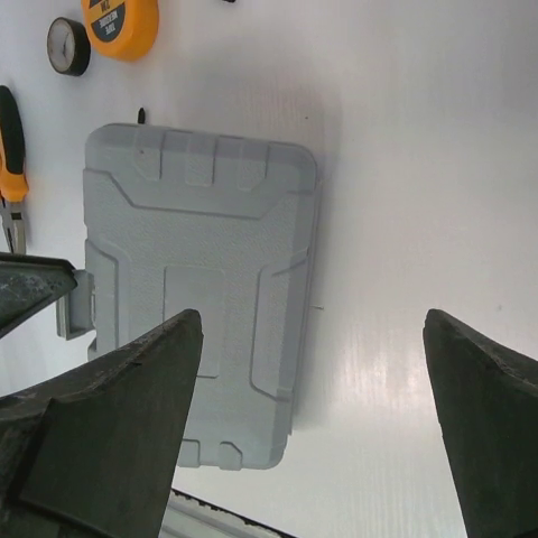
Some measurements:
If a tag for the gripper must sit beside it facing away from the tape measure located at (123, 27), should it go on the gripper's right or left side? right
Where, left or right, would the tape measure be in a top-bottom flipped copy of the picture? left
